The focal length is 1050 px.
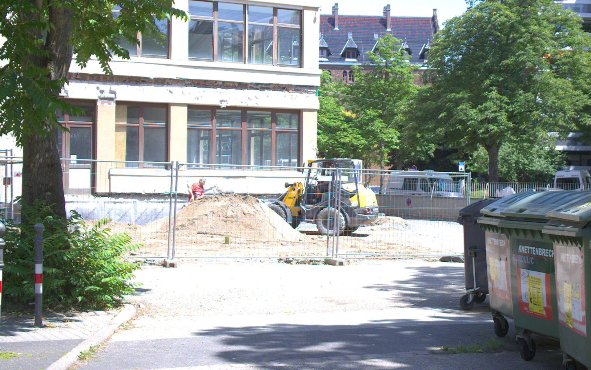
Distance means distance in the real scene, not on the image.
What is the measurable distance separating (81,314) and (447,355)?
4277 mm

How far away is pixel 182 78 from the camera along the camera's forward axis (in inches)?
1600

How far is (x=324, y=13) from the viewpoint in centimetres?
4374

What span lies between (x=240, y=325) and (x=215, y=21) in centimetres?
3100

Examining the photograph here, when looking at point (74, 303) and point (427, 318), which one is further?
point (427, 318)

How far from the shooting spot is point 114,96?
39570mm

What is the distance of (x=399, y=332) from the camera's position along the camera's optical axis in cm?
1113

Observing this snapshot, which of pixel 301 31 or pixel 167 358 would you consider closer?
pixel 167 358

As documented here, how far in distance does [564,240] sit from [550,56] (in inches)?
1805

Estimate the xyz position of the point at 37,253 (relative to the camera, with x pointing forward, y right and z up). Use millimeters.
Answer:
(11647, -2828, -790)

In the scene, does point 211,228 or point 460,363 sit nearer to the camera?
point 460,363

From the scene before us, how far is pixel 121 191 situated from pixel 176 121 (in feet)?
11.6

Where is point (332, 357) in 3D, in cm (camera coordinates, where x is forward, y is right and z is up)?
(933, 34, -155)

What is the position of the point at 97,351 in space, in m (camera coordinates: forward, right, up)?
(9.37, -1.74, -1.49)

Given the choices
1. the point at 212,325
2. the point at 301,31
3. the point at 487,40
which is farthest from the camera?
the point at 487,40

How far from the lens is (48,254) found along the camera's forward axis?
12.0 m

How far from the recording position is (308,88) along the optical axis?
43436mm

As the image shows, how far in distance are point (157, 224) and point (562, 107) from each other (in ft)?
84.0

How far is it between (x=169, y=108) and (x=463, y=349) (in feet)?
111

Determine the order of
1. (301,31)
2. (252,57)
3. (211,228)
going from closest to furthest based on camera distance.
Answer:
(211,228) → (301,31) → (252,57)

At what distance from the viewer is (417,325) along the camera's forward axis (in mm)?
11970

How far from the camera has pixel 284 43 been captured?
43072mm

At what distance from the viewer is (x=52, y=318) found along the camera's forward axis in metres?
11.3
